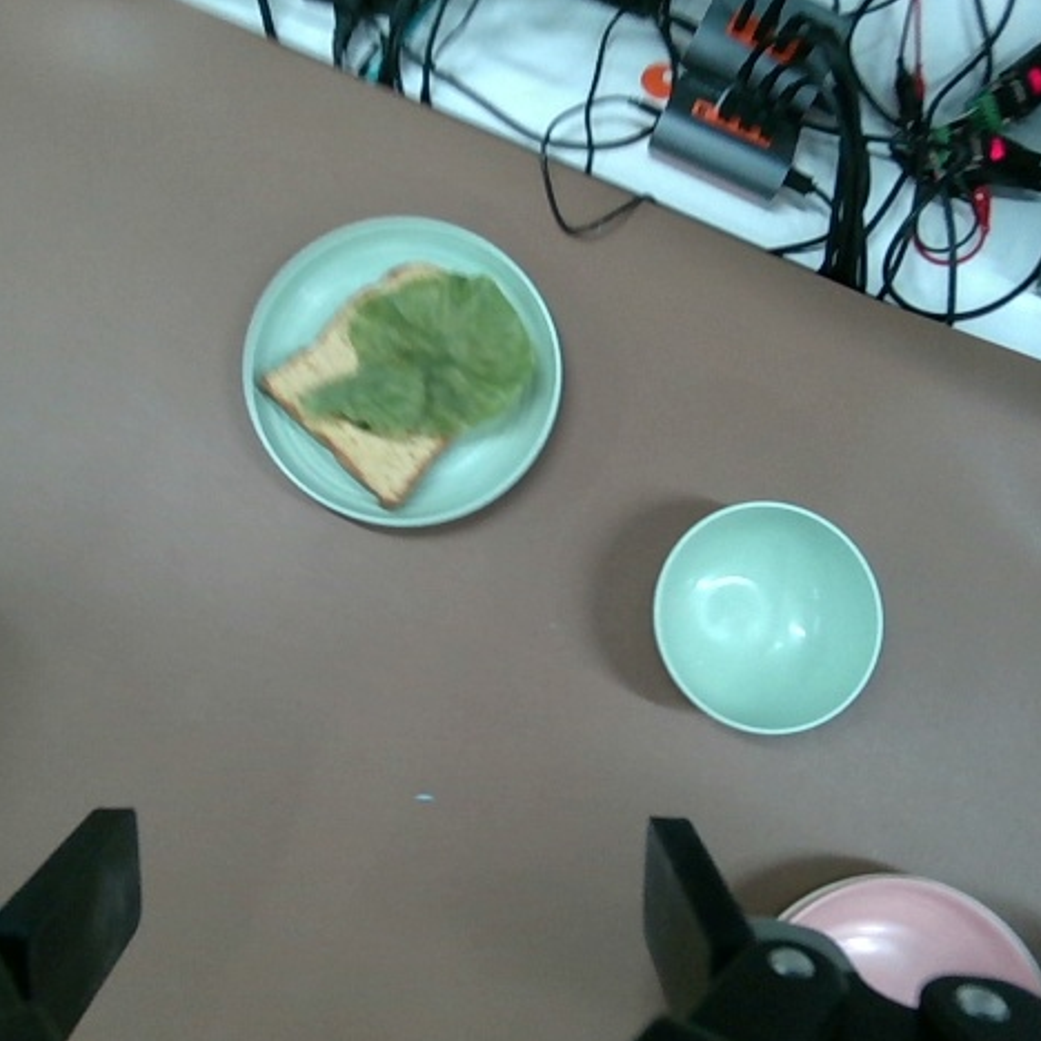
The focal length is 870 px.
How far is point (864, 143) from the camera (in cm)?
57.2
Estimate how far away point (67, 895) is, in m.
0.12
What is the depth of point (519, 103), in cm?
60.2
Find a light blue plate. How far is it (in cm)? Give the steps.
Position in the image: (348, 259)
Endpoints: (332, 232), (473, 512)
Span in pixels = √((473 - 332)² + (512 - 232)²) = 313 px
Physical span ≈ 20.6 cm
Depth = focal length · physical span / span in pixels = 870 · 20.6 / 313 = 57.3 cm
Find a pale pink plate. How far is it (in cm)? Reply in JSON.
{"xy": [908, 928], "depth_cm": 52.0}
